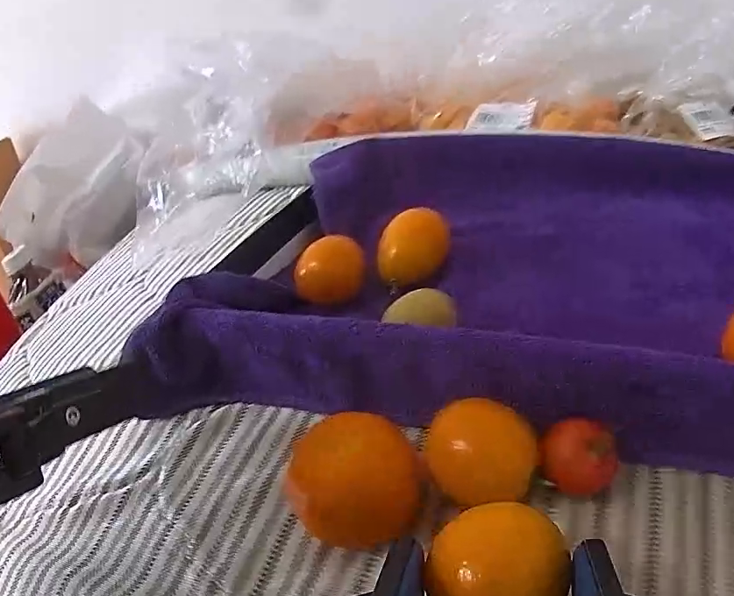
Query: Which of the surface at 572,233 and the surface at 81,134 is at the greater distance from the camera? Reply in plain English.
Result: Comparing how far the surface at 572,233 and the surface at 81,134 are from the camera, the farther is the surface at 81,134.
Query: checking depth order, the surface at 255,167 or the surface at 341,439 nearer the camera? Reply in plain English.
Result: Looking at the surface at 255,167 and the surface at 341,439, the camera sits closer to the surface at 341,439.
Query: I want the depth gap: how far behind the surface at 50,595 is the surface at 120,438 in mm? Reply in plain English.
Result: Measured from the camera, the surface at 120,438 sits behind the surface at 50,595 by 66 mm.
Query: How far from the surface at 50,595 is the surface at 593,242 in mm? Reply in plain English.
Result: distance from the surface at 593,242 to the surface at 50,595 is roughly 287 mm
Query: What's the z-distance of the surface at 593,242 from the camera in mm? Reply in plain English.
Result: The surface at 593,242 has a depth from the camera of 251 mm.
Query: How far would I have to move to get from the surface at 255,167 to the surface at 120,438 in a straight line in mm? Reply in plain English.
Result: distance from the surface at 255,167 to the surface at 120,438 is roughly 246 mm
